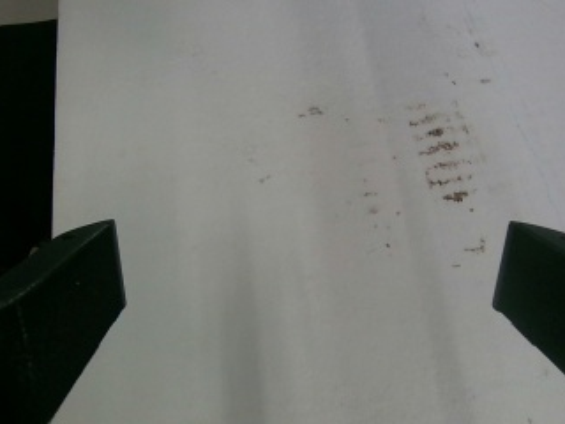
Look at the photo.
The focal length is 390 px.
- Figure out whether pixel (16,306) or the white sheet at (251,265) is nearer the camera. Reply in plain English.
- Between the white sheet at (251,265) and pixel (16,306), the one closer to the camera is pixel (16,306).
- From the viewpoint of this shot, is pixel (156,310) under 10 centimeters away? (yes/no)
- no
- For this image, is pixel (387,170) less than 20 centimeters away from the camera? (yes/no)
- no
- Which sits closer to the camera, pixel (426,302) or pixel (242,87), in this frame? Reply in plain English.
- Pixel (426,302) and pixel (242,87) differ in depth, and the closer of them is pixel (426,302).
- i need the depth for pixel (482,119)
Reply in plain English.
- As far as I can tell, pixel (482,119) is 26.2 centimeters from the camera.
- Taking depth into account, what's the distance between the white sheet at (251,265) and pixel (242,87)? Reply in plain English.
- distance from the white sheet at (251,265) to pixel (242,87) is roughly 11.9 centimeters
- Taking depth into account, what's the distance between pixel (426,302) and pixel (387,170)? Reply in plain English.
- Pixel (426,302) and pixel (387,170) are 8.2 centimeters apart.
